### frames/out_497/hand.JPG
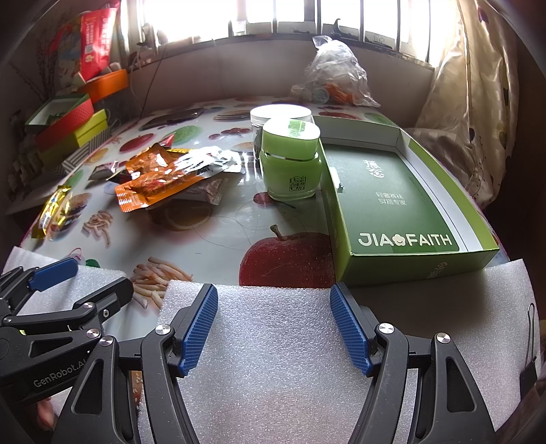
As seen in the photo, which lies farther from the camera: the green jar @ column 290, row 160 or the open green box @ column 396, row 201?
the open green box

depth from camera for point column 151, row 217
0.186 metres

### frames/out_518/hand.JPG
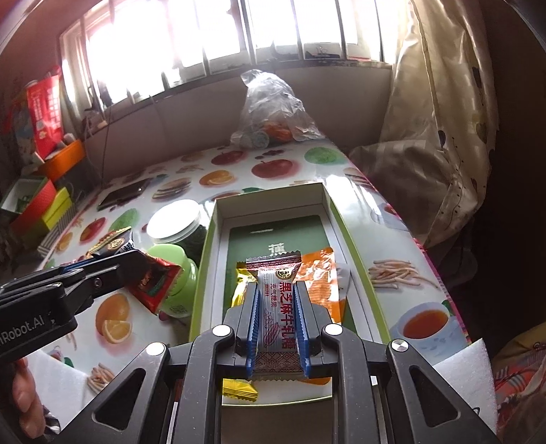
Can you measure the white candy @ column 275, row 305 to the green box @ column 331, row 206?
0.177 metres

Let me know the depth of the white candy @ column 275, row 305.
0.106 metres

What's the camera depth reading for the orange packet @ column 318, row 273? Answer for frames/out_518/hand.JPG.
0.194 metres

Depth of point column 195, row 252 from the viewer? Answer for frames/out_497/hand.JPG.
0.156 metres

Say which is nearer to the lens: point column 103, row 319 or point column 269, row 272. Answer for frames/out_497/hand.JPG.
point column 103, row 319

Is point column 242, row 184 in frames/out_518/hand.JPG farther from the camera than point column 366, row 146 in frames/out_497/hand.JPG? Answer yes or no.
yes

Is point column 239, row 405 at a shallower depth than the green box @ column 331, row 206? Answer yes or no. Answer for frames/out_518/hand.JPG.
yes

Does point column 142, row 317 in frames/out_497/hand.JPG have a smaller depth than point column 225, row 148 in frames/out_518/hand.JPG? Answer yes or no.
yes

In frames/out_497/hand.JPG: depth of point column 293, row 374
0.091 metres

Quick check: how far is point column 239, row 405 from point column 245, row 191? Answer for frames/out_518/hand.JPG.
0.317 metres

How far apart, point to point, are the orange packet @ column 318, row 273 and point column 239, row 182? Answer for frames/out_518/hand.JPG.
0.263 metres

